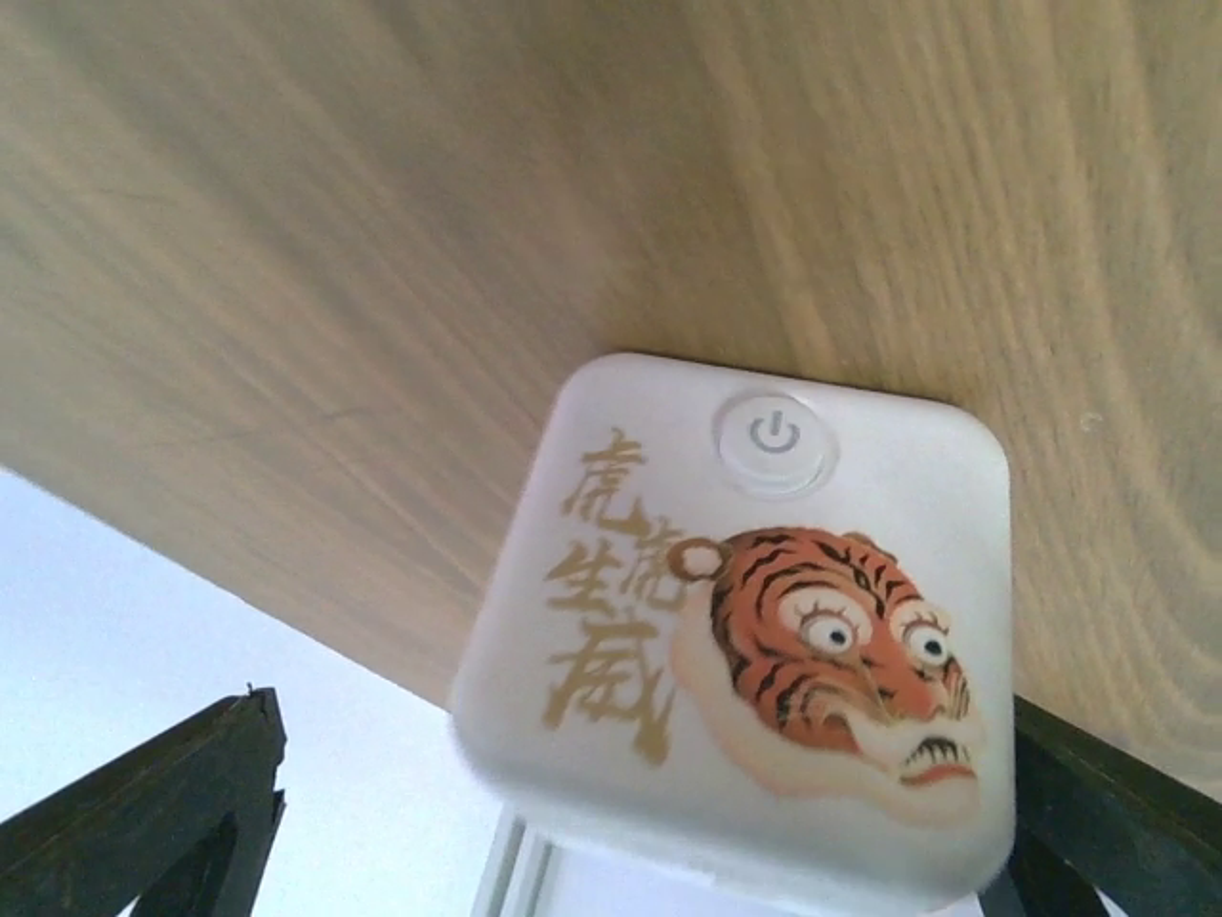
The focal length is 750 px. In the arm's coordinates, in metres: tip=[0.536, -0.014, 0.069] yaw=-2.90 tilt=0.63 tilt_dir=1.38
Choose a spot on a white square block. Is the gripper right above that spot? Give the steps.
White square block: pixel (745, 648)
Going straight down, the gripper lands at: (697, 443)
Gap right in the image ≈ 0.012 m
Gap up in the image ≈ 0.024 m, after correcting for the viewing angle (in raw pixels, the point is below the landing spot)
Image right, in the arm's axes = (cos(yaw), sin(yaw)) = (cos(-2.90), sin(-2.90)) = (-0.971, -0.239)
Image up, in the arm's axes = (-sin(yaw), cos(yaw)) = (0.239, -0.971)
Move = gap right × image right + gap up × image up = 0.012 × (-0.971, -0.239) + 0.024 × (0.239, -0.971) = (-0.006, -0.026) m
Target = tip + move = (0.536, -0.014) + (-0.006, -0.026) = (0.530, -0.040) m
Distance to move = √((-0.006)² + (-0.026)²) = 0.027 m
Lined up (within 0.02 m)? 0.027 ≥ 0.02, so no
